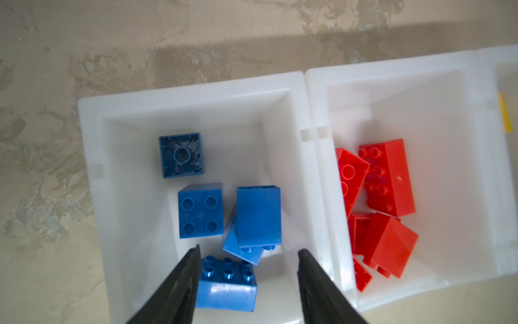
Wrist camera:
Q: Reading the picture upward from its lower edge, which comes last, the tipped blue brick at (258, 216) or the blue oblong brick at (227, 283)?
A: The tipped blue brick
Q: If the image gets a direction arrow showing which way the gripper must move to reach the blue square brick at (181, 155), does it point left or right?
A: Left
